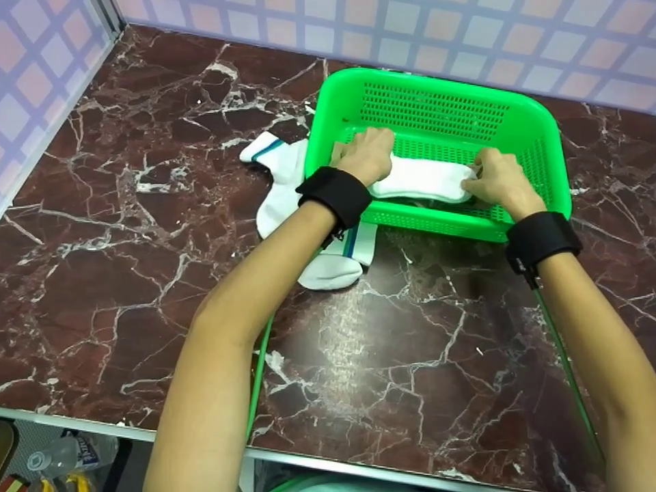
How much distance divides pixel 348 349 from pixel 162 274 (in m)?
0.282

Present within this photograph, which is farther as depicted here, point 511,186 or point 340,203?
point 511,186

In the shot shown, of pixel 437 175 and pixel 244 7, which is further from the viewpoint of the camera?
pixel 244 7

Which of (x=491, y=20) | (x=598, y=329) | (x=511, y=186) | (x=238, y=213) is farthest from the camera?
(x=491, y=20)

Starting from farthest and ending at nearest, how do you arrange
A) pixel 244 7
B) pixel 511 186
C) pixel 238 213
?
pixel 244 7 → pixel 238 213 → pixel 511 186

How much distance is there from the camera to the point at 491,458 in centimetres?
42.9

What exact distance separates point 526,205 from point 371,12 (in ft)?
1.623

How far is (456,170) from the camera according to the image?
56.6 cm

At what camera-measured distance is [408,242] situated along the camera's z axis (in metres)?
0.558

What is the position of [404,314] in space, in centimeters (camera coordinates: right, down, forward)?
(10.9, 9.8, 50.6)

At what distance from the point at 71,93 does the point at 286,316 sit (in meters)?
0.625

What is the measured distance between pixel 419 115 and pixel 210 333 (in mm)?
512

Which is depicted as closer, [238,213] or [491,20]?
[238,213]

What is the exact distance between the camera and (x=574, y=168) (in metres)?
0.647

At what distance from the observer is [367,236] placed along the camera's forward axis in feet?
1.790

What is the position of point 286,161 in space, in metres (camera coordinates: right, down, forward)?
(-0.067, -0.137, 0.589)

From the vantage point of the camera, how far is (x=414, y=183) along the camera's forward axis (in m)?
0.555

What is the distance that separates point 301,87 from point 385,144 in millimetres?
315

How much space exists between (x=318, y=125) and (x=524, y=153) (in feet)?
1.159

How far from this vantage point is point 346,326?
1.620 feet

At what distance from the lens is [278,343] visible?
483mm

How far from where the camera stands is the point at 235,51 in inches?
28.63

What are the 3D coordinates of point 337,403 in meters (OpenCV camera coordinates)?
(0.012, 0.200, 0.450)
